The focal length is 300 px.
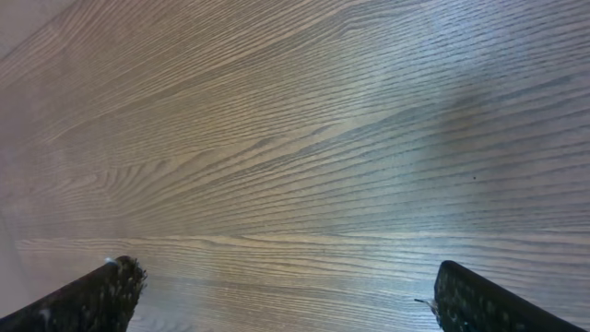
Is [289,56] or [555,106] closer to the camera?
[555,106]

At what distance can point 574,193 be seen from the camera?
0.230 m

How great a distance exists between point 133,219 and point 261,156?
0.970ft

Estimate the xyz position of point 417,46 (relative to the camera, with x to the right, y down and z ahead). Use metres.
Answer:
(0.107, -0.101, 0.254)

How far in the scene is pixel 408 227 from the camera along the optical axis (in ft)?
0.966

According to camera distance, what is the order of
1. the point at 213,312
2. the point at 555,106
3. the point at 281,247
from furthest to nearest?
the point at 213,312 → the point at 281,247 → the point at 555,106

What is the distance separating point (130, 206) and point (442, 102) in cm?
48.4

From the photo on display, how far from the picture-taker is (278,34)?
308 millimetres

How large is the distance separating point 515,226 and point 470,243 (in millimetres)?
39

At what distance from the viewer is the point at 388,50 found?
265 millimetres

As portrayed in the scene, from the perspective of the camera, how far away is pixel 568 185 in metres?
0.230

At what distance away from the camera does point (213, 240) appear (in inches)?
16.76

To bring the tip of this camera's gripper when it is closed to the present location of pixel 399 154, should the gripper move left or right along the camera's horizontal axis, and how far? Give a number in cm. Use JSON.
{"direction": "right", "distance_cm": 10.1}

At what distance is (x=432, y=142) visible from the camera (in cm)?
26.7

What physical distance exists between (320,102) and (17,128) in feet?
2.214

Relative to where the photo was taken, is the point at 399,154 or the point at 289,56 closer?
the point at 399,154

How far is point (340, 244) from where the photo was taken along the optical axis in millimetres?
334

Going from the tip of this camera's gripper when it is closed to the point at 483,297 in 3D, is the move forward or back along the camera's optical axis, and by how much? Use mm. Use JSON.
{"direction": "back", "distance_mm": 24}

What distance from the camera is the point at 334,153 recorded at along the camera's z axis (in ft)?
1.024

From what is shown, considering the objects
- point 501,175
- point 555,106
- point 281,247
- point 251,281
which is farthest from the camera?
point 251,281

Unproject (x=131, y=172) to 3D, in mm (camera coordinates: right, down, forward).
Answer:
(-258, 14, 476)

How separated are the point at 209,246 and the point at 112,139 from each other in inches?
9.25

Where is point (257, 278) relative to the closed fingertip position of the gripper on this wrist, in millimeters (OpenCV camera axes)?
(-47, 119, 310)

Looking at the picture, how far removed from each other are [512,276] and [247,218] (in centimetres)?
28.4

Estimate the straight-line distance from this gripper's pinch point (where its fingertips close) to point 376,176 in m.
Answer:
0.220

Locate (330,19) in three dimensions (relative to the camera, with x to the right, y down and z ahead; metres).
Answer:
(0.036, -0.137, 0.281)
